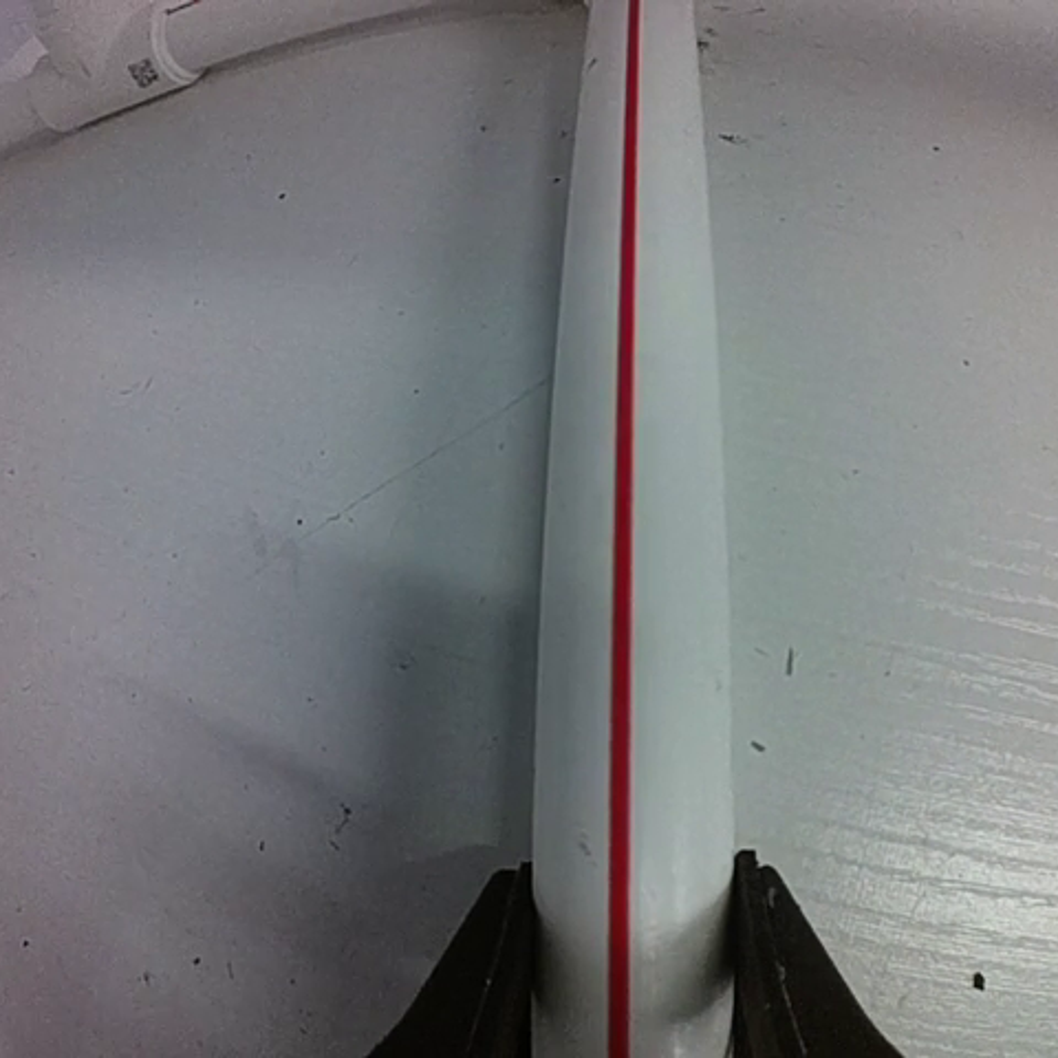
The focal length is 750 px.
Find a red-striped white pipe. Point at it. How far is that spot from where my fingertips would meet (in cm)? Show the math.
Where the fingertips would meet: at (644, 895), depth ≈ 9.4 cm
Red-striped white pipe: at (633, 803), depth ≈ 8.4 cm
Ahead = object depth - fingertip depth = 8.4 - 9.4 = -1.0 cm
Right of the fingertips ≈ -0.1 cm
Down from the fingertips ≈ -1.8 cm
Distance = √(ahead² + right² + down²) = √((-1.0)² + (-0.1)² + (-1.8)²) = 2.1 cm
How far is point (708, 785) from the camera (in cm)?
8.9
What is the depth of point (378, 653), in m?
0.114
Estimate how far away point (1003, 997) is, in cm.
8.4
